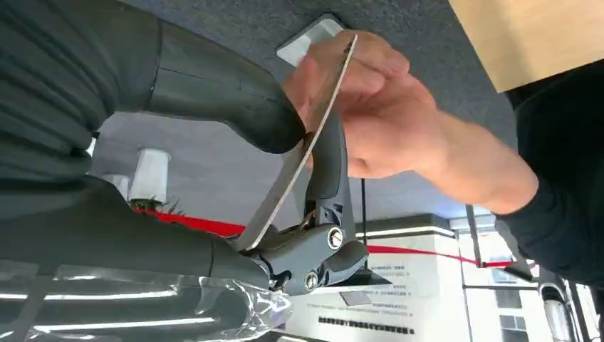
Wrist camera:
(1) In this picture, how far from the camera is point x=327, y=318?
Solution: 5.47 metres.
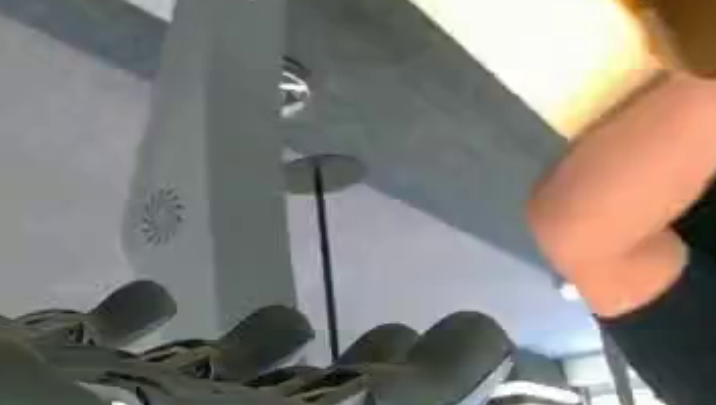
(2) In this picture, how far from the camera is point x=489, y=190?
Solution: 2.90 metres.
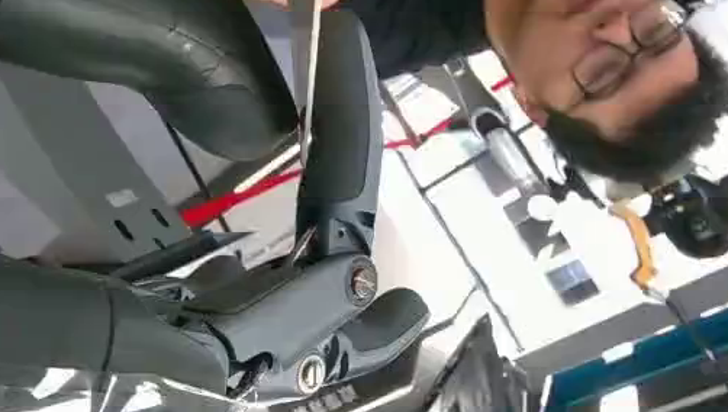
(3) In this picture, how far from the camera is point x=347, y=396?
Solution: 5.21 metres.
